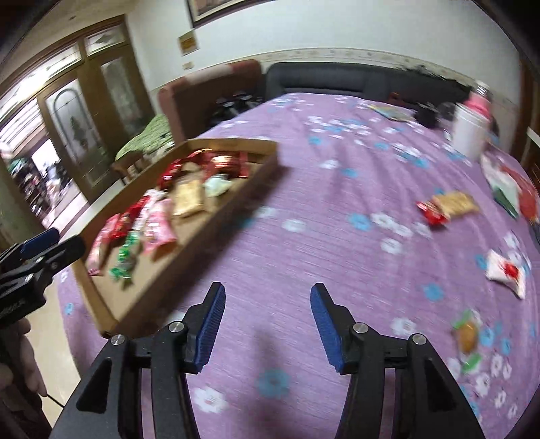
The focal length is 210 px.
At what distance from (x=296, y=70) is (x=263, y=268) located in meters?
1.655

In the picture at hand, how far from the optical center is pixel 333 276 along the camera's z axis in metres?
0.169

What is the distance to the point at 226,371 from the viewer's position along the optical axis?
0.420 ft

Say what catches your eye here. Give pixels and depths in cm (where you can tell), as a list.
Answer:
- green-ended candy (467, 338)
- tray (216, 216): 20.0 cm
- pink cap (478, 103)
- white packet (506, 274)

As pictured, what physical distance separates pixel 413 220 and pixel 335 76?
1441 millimetres

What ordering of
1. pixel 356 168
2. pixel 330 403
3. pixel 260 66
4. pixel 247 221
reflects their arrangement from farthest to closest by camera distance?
pixel 260 66 > pixel 356 168 > pixel 247 221 > pixel 330 403

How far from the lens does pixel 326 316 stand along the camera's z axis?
86mm

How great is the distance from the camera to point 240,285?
17.8cm

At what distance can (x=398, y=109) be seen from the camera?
433 mm

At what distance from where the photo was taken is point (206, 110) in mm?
1224

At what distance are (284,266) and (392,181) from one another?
18.8 centimetres

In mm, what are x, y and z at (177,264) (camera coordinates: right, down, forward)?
(-80, 29, 172)

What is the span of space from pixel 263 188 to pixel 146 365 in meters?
0.238

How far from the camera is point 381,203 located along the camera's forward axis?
216 mm

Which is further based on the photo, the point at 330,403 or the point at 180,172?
the point at 180,172

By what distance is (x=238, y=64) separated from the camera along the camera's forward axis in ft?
4.166

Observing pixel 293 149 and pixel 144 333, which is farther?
pixel 293 149

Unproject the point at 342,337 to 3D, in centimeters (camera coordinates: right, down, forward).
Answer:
(3.0, 4.1, 7.1)
